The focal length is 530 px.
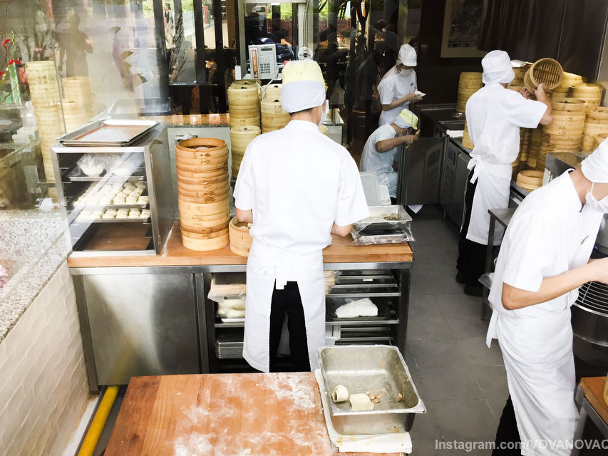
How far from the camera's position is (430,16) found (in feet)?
18.9

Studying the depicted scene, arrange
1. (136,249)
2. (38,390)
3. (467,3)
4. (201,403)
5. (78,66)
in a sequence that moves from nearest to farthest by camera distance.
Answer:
(201,403), (38,390), (136,249), (78,66), (467,3)

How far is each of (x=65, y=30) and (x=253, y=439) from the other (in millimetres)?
2567

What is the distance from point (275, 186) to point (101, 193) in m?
1.00

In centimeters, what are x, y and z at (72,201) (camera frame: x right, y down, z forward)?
(-112, -13, 255)

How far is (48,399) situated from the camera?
233 cm

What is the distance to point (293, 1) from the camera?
4.39m

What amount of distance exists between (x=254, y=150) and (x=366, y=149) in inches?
98.7

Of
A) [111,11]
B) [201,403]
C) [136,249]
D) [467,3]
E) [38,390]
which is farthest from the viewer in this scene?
[467,3]

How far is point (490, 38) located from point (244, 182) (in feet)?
12.5

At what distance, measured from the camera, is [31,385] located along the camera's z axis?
2.16 meters

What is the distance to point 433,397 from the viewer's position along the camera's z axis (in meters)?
2.94

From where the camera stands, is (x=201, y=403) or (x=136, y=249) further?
(x=136, y=249)

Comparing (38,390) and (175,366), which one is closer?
(38,390)

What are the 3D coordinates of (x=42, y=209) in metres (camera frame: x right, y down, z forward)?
(-1.29, -0.09, 2.61)

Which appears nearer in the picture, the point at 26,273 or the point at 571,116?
the point at 26,273

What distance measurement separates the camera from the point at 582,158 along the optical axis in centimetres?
316

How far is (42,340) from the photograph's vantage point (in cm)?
229

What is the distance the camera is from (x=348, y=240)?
9.06 feet

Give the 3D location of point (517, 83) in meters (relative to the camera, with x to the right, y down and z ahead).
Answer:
(1.69, -1.15, 4.25)

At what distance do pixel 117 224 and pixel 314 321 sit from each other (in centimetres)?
124

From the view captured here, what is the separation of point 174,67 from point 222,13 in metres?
0.68

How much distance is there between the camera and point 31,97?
2.59m
